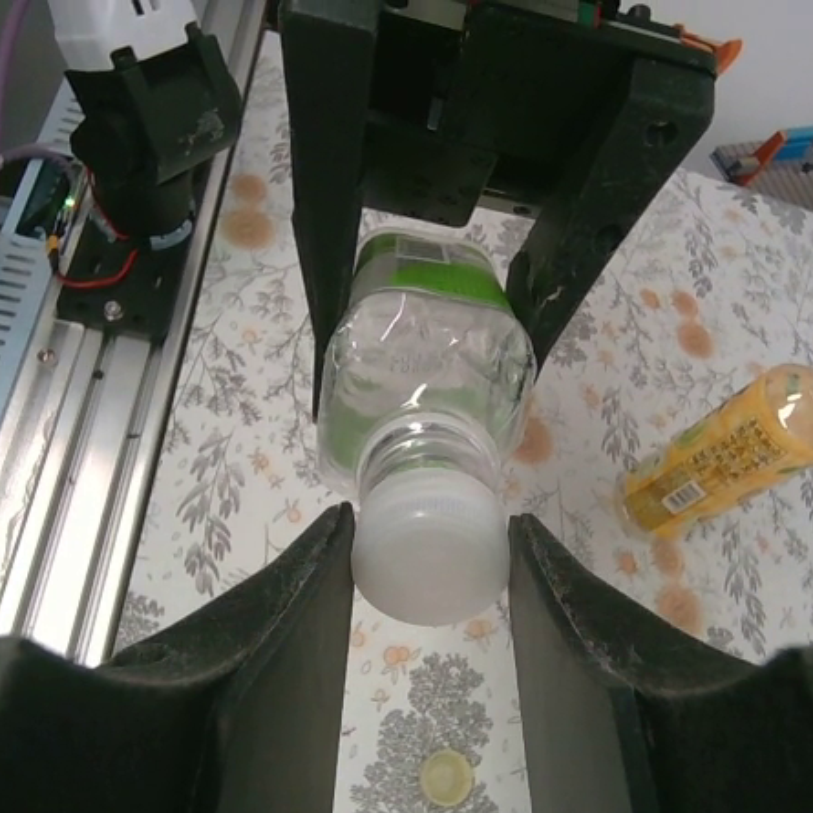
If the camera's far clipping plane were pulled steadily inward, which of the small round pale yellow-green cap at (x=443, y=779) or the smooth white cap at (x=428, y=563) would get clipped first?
the small round pale yellow-green cap
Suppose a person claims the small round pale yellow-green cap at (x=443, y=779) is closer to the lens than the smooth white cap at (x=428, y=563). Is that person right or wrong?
wrong
